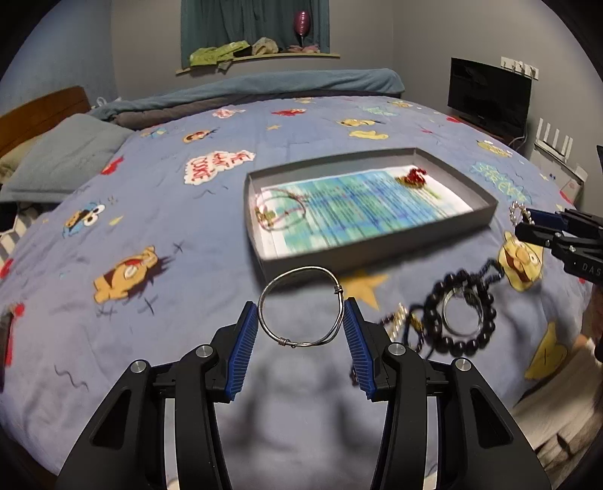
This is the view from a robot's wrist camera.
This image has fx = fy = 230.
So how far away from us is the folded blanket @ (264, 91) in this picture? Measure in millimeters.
About 985 mm.
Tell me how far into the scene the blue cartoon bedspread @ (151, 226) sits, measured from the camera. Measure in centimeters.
Maybe 28.7 cm.
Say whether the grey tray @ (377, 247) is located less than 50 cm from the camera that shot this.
Yes.
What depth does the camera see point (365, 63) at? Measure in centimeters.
Around 183.7 cm.
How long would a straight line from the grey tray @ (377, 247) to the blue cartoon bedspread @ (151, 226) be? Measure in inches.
11.8 in or so.
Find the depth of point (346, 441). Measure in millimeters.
Estimated at 117 mm.
